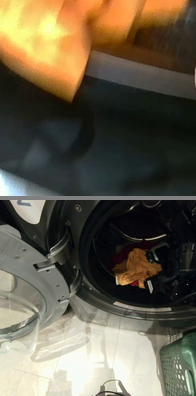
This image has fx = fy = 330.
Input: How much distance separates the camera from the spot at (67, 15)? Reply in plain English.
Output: The camera is separated from the spot at (67, 15) by 22.2 centimeters.
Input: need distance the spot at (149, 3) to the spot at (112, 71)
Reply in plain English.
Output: In the real scene, the spot at (149, 3) and the spot at (112, 71) are separated by 5.6 centimeters, point to point.
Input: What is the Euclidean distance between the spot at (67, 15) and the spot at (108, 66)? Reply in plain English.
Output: The direct distance between the spot at (67, 15) and the spot at (108, 66) works out to 4.8 centimeters.
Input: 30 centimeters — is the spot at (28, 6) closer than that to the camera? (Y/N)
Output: Y.
